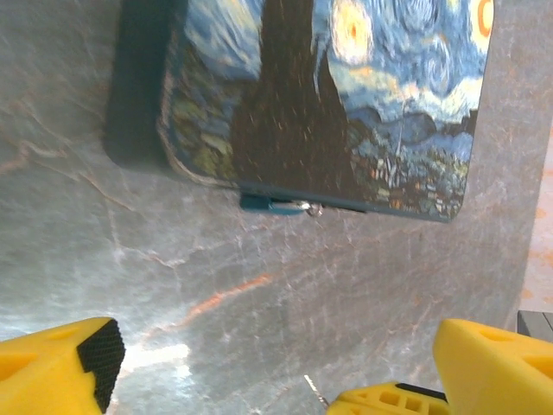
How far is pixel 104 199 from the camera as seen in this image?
143mm

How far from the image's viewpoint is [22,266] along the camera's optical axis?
0.419ft

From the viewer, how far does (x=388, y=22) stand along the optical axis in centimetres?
12.8

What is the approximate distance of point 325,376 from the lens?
250 mm

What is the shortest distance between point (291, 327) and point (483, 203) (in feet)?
1.008

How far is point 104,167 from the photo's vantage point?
0.141 metres

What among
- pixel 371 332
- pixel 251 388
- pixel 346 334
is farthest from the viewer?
pixel 371 332

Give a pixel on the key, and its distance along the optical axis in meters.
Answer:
(263, 204), 0.169 meters

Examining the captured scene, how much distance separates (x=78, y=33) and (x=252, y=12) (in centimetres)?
8.1

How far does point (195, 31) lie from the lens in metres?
0.083

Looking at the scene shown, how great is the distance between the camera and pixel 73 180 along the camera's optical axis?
0.135m

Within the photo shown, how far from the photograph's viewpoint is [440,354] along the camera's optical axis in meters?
0.091

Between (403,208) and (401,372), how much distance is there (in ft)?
0.786

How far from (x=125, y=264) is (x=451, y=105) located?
0.173m

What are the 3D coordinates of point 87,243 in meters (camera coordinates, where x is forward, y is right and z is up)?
(0.141, -0.077, -0.015)

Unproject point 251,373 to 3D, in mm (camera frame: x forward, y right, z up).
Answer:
(205, -12, -100)

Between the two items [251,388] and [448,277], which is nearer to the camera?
[251,388]

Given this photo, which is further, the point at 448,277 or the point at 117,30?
the point at 448,277
